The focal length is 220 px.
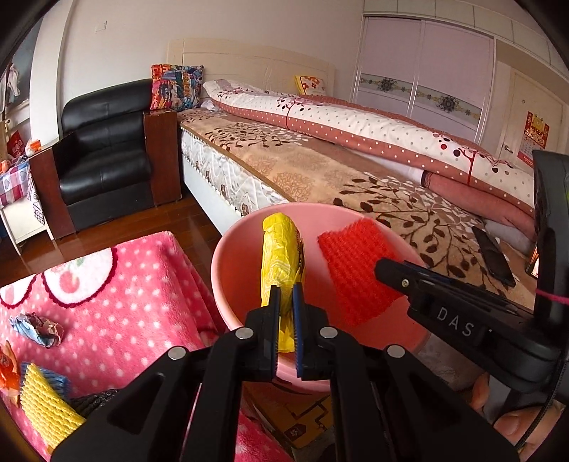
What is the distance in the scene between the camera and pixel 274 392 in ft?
0.767

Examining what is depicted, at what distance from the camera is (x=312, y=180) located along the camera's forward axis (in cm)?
41.6

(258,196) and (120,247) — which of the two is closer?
(120,247)

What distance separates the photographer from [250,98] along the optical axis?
0.895 metres

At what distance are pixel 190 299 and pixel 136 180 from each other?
105.3 centimetres

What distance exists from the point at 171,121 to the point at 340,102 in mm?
1303

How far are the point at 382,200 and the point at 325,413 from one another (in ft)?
1.236

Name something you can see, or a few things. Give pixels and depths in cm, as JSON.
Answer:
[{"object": "pink basin", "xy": [228, 270], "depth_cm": 19.6}, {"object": "yellow plastic bag", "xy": [281, 254], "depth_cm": 14.3}]

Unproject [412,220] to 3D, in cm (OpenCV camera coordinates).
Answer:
(21.1, -2.3, 32.1)

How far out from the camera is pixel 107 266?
0.179 metres

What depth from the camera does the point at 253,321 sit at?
8.9 centimetres

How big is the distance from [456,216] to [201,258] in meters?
0.904

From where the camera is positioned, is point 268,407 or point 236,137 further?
point 236,137

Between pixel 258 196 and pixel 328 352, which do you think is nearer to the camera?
pixel 328 352

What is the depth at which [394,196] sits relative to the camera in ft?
1.220

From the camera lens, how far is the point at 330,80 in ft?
6.554

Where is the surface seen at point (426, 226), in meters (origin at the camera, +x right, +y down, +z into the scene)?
(0.234, -0.013, 0.310)

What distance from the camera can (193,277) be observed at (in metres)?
0.242
